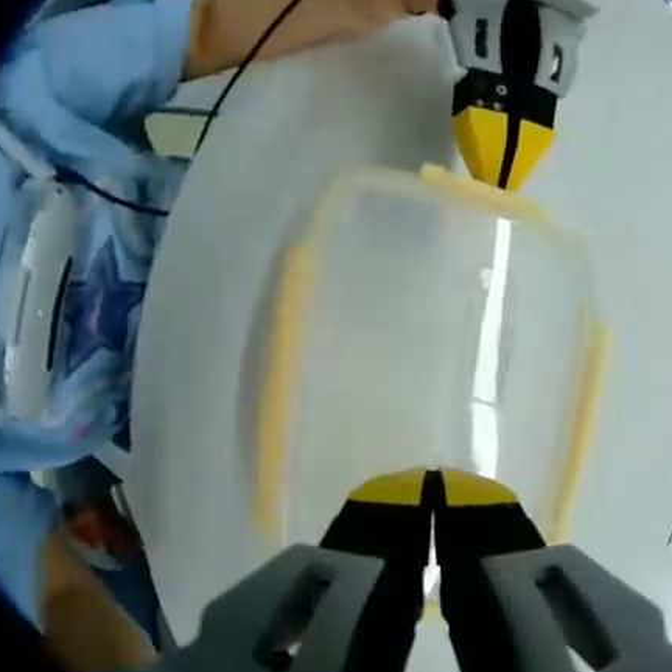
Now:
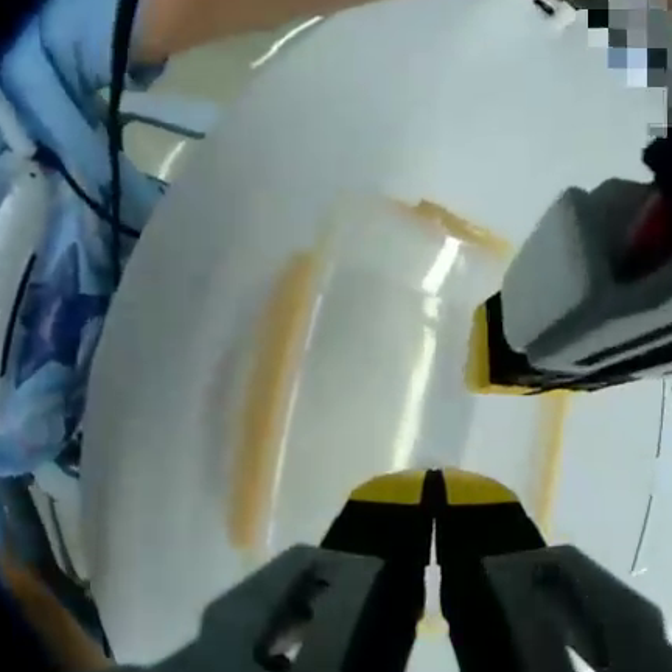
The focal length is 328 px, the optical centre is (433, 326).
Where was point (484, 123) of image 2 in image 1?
hidden
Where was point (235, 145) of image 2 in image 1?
[246, 121]
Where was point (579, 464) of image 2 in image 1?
[622, 426]
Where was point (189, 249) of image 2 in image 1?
[211, 229]
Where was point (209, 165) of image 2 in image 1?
[222, 145]
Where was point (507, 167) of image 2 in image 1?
hidden
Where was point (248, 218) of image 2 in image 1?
[265, 190]
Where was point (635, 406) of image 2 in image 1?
out of view
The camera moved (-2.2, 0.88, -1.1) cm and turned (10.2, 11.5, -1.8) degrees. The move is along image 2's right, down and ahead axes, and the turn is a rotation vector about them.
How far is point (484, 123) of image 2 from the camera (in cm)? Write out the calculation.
Same point in image 1: hidden, so can't triangulate
Depth ≈ 30.1 cm
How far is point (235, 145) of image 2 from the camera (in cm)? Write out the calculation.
Same point in image 1: (246, 121)
Lens distortion: too large to triangulate
Depth ≈ 18.1 cm
